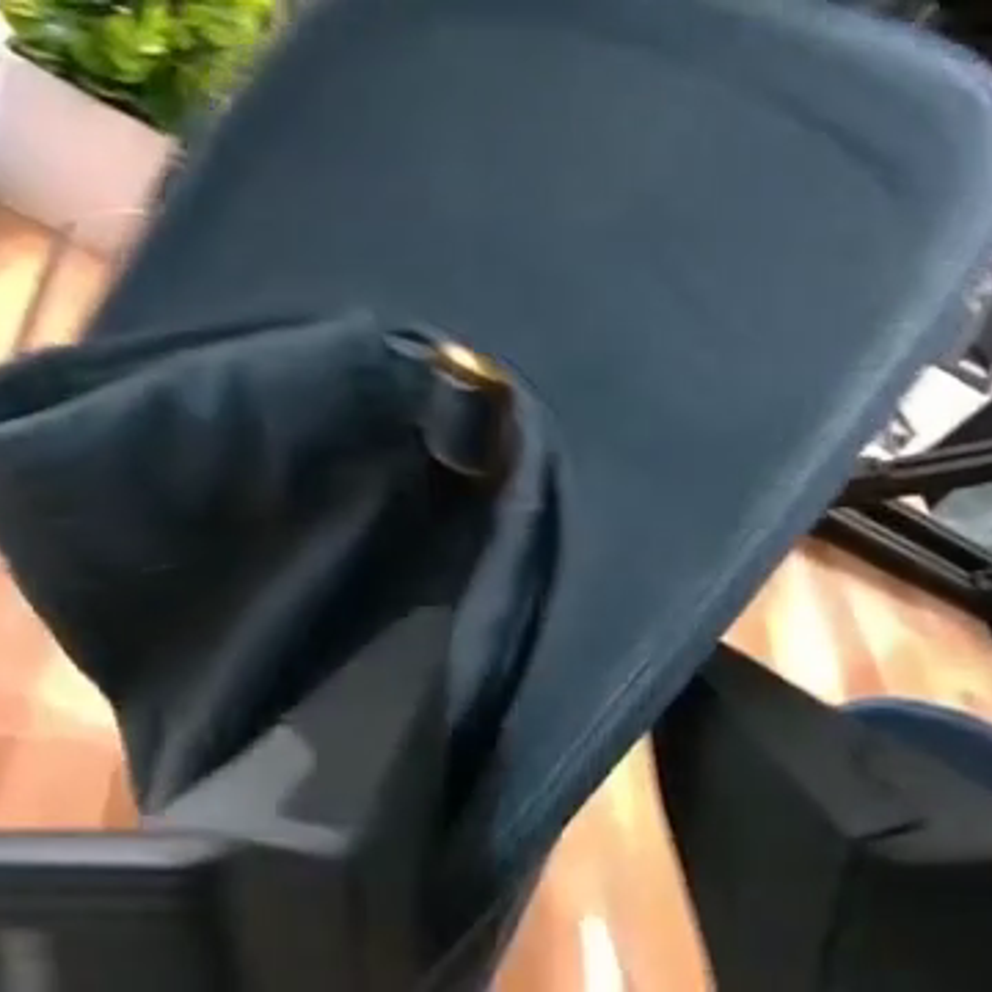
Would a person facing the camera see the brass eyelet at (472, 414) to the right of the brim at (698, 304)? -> yes
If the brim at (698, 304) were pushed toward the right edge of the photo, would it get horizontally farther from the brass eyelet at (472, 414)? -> yes
